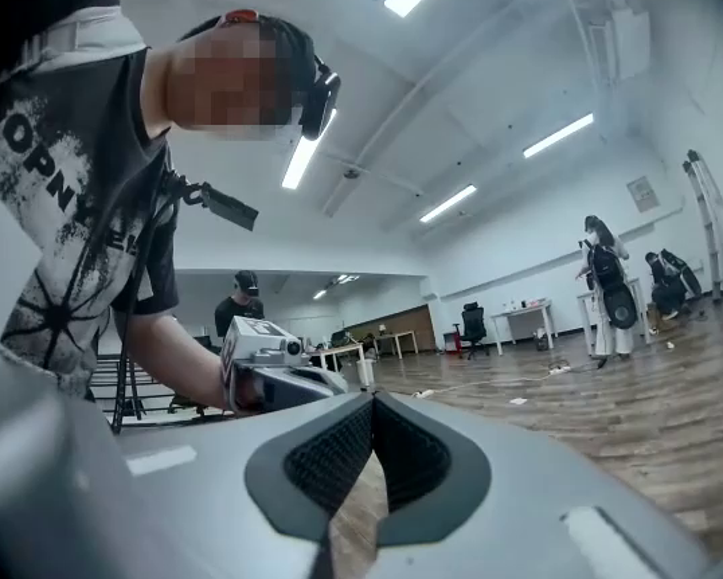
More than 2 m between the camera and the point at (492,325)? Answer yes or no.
yes

